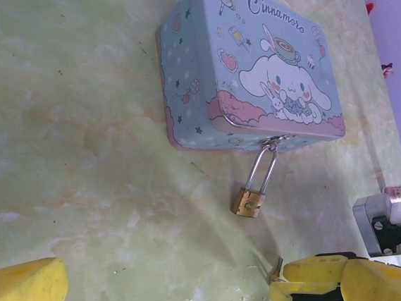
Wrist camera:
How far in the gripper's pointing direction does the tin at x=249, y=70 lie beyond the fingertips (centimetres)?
15.6 cm.
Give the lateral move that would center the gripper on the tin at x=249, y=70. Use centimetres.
3.4 cm to the right.
